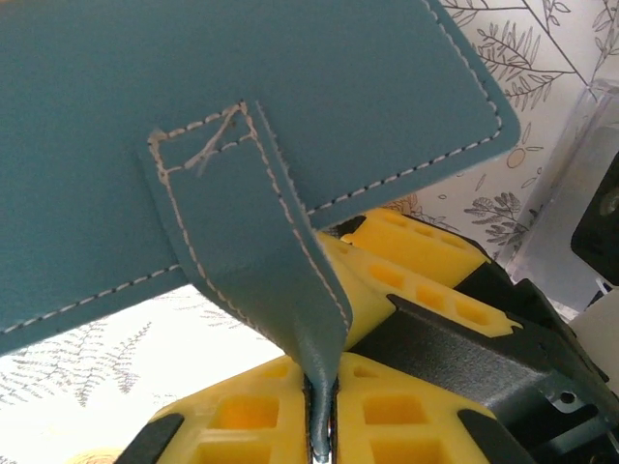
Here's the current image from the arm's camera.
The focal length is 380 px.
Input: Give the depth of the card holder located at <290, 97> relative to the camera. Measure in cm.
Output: 6.1 centimeters
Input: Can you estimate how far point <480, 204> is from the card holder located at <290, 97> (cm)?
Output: 14.2 centimeters
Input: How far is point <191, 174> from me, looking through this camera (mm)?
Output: 58 millimeters
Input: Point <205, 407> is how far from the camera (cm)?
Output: 6.4 centimeters
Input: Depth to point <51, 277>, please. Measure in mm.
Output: 57 millimeters
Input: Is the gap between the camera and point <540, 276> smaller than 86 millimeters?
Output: no
